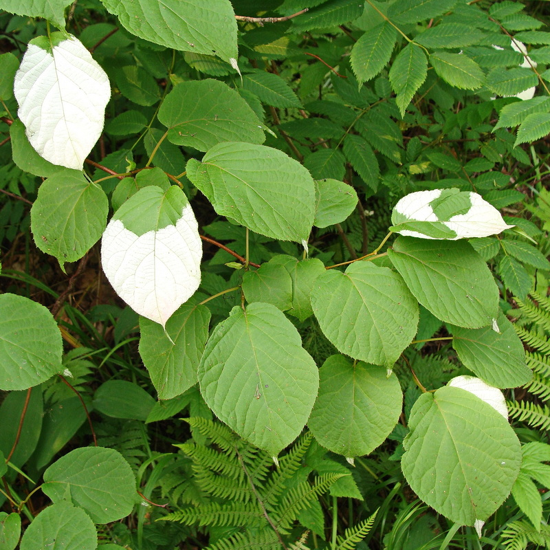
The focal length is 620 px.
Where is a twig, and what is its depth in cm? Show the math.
Position in the image: (20, 425)
Opposite edges: (8, 461), (31, 388)
Size in the image = √((31 − 8)² + (461 − 388)²) = 77 px
Physical size ≈ 7.2 cm
Distance = focal length × physical size ÷ size in the image = 620 × 7.2 ÷ 77 = 58.0 cm
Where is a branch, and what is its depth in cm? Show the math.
Position in the image: (269, 18)
Opposite edges: (238, 20), (309, 9)
Size in the image = √((309 − 238)² + (20 − 9)²) = 72 px
Physical size ≈ 5.5 cm
Distance = focal length × physical size ÷ size in the image = 620 × 5.5 ÷ 72 = 47.4 cm
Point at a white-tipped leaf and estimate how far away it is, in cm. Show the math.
Position in the image: (153, 251)
Opposite edges: (153, 185), (153, 320)
Size in the image = 320 − 185 = 135 px
Physical size ≈ 8.4 cm
Distance = focal length × physical size ÷ size in the image = 620 × 8.4 ÷ 135 = 38.6 cm
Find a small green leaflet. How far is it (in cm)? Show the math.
Position in the image: (259, 376)
Opposite edges: (238, 306), (278, 452)
Size in the image = √((278 − 238)² + (452 − 306)²) = 151 px
Physical size ≈ 9.8 cm
Distance = focal length × physical size ÷ size in the image = 620 × 9.8 ÷ 151 = 40.2 cm
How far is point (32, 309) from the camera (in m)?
0.429
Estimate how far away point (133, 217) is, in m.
0.393
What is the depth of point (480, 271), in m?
0.438
